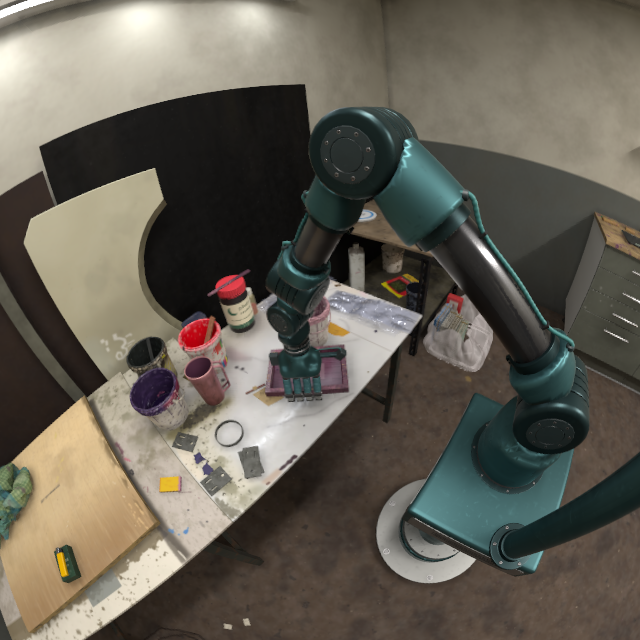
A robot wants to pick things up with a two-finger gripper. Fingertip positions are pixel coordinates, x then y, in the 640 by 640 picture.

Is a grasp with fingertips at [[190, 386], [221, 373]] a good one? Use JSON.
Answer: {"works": true}

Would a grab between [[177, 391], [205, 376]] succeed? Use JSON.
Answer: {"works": false, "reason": "blocked"}

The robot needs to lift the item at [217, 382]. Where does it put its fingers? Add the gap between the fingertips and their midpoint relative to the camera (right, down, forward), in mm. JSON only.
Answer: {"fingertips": [[192, 389], [220, 371]], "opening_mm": 86, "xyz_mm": [-287, 154, 709]}

